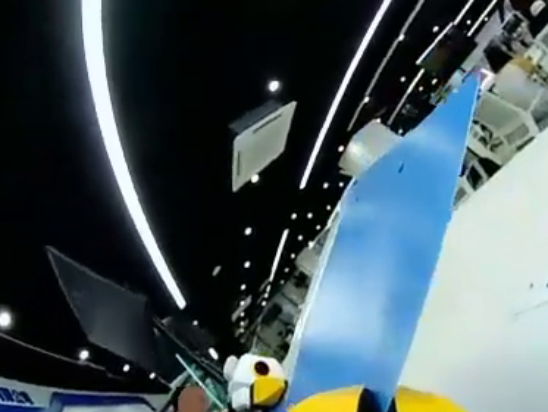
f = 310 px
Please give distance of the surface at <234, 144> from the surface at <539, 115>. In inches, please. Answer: 115.8 inches
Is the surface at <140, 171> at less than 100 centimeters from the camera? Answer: no
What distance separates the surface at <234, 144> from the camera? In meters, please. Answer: Close to 3.326 meters.
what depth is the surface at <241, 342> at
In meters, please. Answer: I'd estimate 6.394 meters.
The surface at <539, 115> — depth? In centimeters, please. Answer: Depth: 173.4 centimeters.
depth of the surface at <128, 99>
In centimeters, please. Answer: Estimated at 220.8 centimeters.
